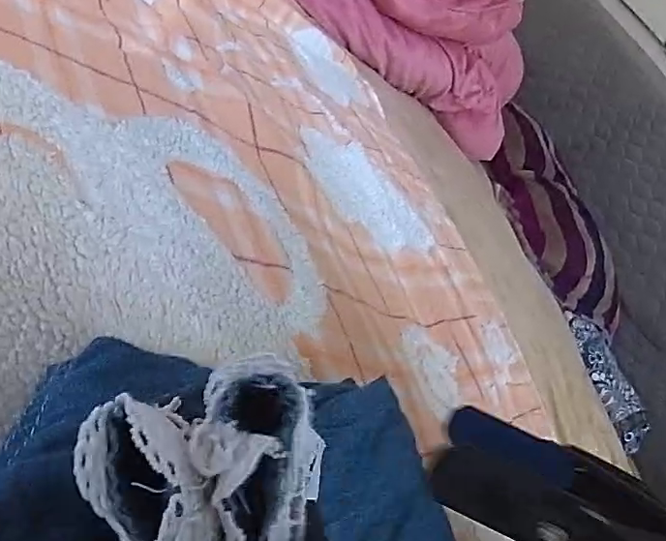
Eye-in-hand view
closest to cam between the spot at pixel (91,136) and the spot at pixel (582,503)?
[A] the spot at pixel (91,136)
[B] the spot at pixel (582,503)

[B] the spot at pixel (582,503)

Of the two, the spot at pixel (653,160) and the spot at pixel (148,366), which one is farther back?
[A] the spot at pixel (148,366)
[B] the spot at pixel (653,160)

[B] the spot at pixel (653,160)

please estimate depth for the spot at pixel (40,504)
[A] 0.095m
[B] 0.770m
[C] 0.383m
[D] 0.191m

[A] 0.095m

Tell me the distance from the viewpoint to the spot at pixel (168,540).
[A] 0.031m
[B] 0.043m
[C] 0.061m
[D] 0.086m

[D] 0.086m

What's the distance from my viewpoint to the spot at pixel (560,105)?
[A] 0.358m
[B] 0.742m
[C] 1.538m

[C] 1.538m

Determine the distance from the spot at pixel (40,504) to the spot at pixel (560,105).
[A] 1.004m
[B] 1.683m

[B] 1.683m

